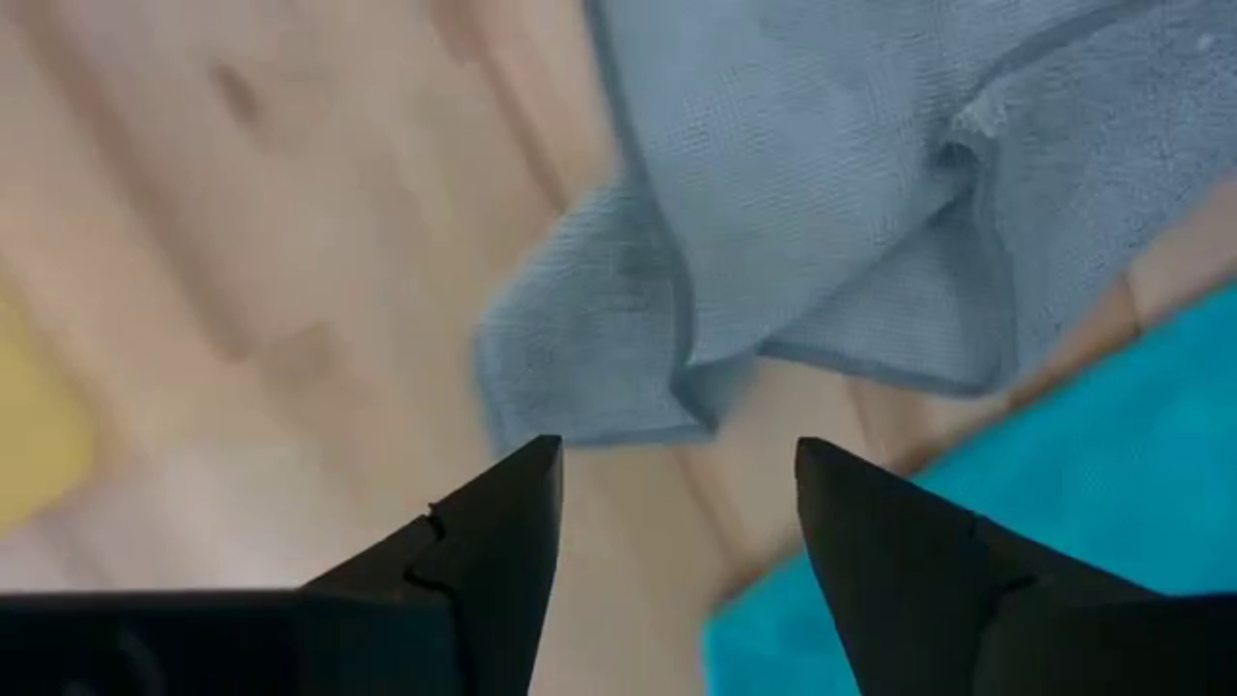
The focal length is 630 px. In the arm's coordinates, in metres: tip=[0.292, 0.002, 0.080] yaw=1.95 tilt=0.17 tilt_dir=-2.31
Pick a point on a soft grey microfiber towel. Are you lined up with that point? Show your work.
Soft grey microfiber towel: at (913, 163)
Where the gripper would land: (679, 366)
Error right in the image ≈ 0.058 m
Error up in the image ≈ 0.057 m
Image right, in the arm's axes = (cos(yaw), sin(yaw)) = (cos(1.95), sin(1.95)) = (-0.370, 0.929)
Image up, in the arm's axes = (-sin(yaw), cos(yaw)) = (-0.929, -0.370)
Move = error right × image right + error up × image up = 0.058 × (-0.370, 0.929) + 0.057 × (-0.929, -0.370) = (-0.074, 0.033) m
Goal = tip + move = (0.292, 0.002) + (-0.074, 0.033) = (0.218, 0.035) m
Distance to move = √((-0.074)² + 0.033²) = 0.081 m
Lined up (within 0.02 m)? 0.081 ≥ 0.02, so no
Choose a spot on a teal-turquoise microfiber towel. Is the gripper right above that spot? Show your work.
Teal-turquoise microfiber towel: at (1102, 472)
Where the gripper would land: (679, 366)
Error right in the image ≈ 0.127 m
Error up in the image ≈ -0.032 m
Image right, in the arm's axes = (cos(yaw), sin(yaw)) = (cos(1.95), sin(1.95)) = (-0.370, 0.929)
Image up, in the arm's axes = (-sin(yaw), cos(yaw)) = (-0.929, -0.370)
Move = error right × image right + error up × image up = 0.127 × (-0.370, 0.929) + (-0.032) × (-0.929, -0.370) = (-0.017, 0.130) m
Goal = tip + move = (0.292, 0.002) + (-0.017, 0.130) = (0.275, 0.132) m
Distance to move = √((-0.017)² + 0.130²) = 0.131 m
Lined up (within 0.02 m)? 0.131 ≥ 0.02, so no
